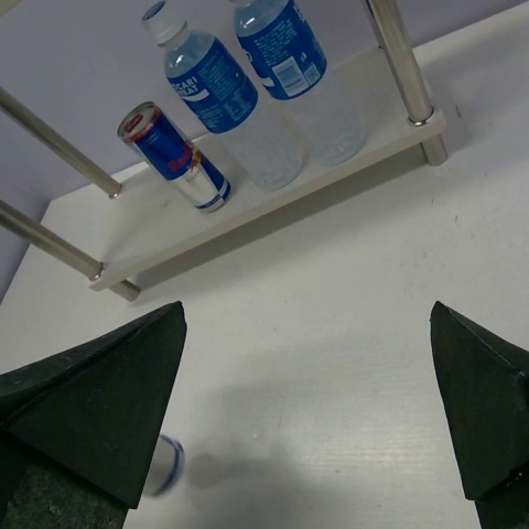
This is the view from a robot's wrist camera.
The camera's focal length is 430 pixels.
[INFO] side offset the metal rail at (384, 17): right: 56 mm
[INFO] the can at (147, 129) left-right offset: left: 174 mm
[INFO] axial distance tip to the can at (147, 129): 300 mm
